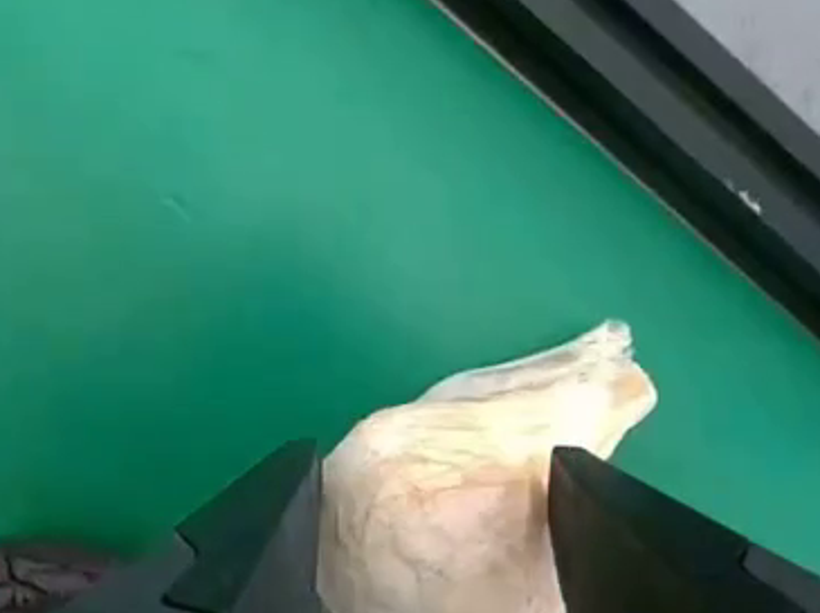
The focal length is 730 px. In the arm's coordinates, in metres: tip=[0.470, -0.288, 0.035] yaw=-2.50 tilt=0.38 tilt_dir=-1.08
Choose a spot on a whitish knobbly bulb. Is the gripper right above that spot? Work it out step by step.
Whitish knobbly bulb: pixel (463, 497)
Where the gripper would land: (440, 464)
Offset right in the image ≈ 0.004 m
Offset up in the image ≈ -0.005 m
Image right, in the arm's axes = (cos(yaw), sin(yaw)) = (cos(-2.50), sin(-2.50)) = (-0.801, -0.598)
Image up, in the arm's axes = (-sin(yaw), cos(yaw)) = (0.598, -0.801)
Move = offset right × image right + offset up × image up = 0.004 × (-0.801, -0.598) + (-0.005) × (0.598, -0.801) = (-0.006, 0.002) m
Goal = tip + move = (0.470, -0.288) + (-0.006, 0.002) = (0.464, -0.286) m
Length of the move = √((-0.006)² + 0.002²) = 0.006 m
Lined up (within 0.02 m)? 0.006 < 0.02, so yes
